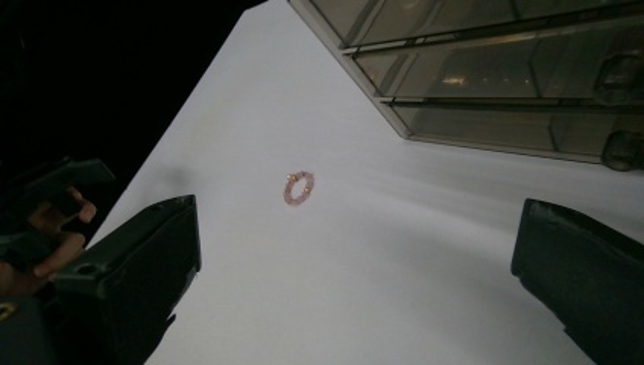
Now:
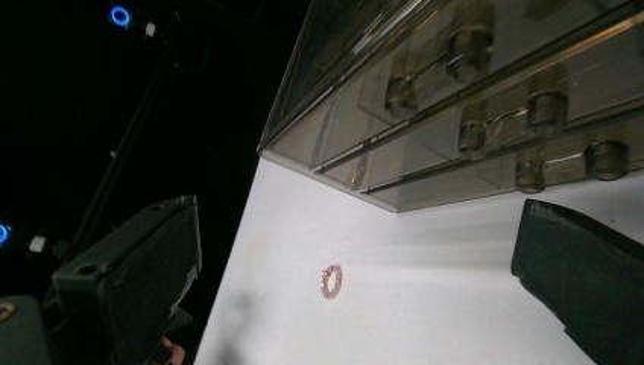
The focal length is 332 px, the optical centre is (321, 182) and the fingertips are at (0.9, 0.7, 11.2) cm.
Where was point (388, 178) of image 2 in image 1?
[419, 95]
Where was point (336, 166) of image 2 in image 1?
[371, 56]
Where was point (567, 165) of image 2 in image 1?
out of view
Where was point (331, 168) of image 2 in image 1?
[366, 56]
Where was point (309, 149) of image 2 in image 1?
[349, 18]
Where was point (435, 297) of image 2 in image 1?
[427, 240]
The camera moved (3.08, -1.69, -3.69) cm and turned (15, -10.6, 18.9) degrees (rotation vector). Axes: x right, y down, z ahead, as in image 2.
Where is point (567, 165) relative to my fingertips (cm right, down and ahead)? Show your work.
Match in image 1: out of view, so can't triangulate
Estimated depth ~ 12.1 cm
Right of the camera = (x - centre x) * depth / focal length = (567 - 321) * 12.1 / 332 = 9.0 cm
Down from the camera = (y - centre y) * depth / focal length = (165 - 182) * 12.1 / 332 = -0.6 cm
From the fingertips = (right, down, depth) - fingertips = (9.0, -0.6, 12.1) - (0.9, 0.7, 11.2) = (8.1, -1.3, 0.9) cm
Between the fingers? no
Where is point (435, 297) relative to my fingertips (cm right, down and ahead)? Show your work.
Match in image 1: (427, 240)
Lens distortion: small
Without the rotation = (427, 240) rotated by (-15, 10.6, -18.9) degrees = (542, 288)
Shift in x = 542 - 435 = 107 px
Pixels from centre = 542 - 321 = 221 px
Depth = (focal length * move right - pixels from centre * move ahead) / shift = (332 * 3.08 - 221 * (-3.69)) / 107 = (1022.56 - (-815.49)) / 107 = 1838.05 / 107 = 17.2 cm
Right of the camera = (x - centre x) * depth / focal length = (435 - 321) * 17.2 / 332 = 5.9 cm
Down from the camera = (y - centre y) * depth / focal length = (297 - 182) * 17.2 / 332 = 6.0 cm
From the fingertips = (right, down, depth) - fingertips = (5.9, 6.0, 17.2) - (0.9, 0.7, 11.2) = (5.0, 5.3, 6.0) cm
Between the fingers? no
